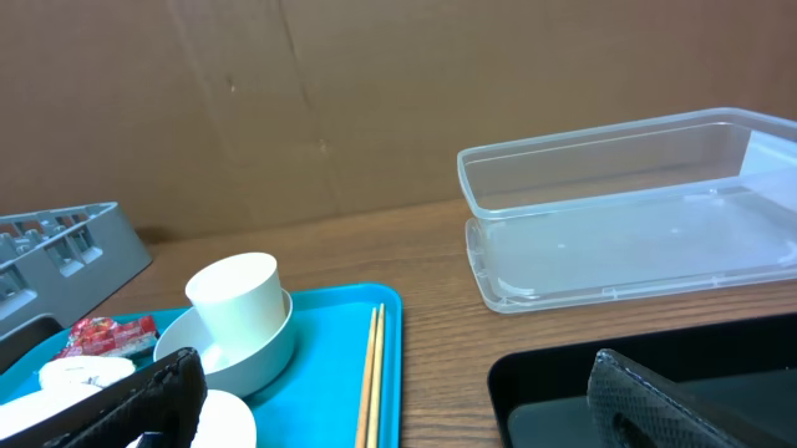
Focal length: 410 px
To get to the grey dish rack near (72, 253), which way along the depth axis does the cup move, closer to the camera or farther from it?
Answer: farther
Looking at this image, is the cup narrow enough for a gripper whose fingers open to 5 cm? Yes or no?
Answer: no
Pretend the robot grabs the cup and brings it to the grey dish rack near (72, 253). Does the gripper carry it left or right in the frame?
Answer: left
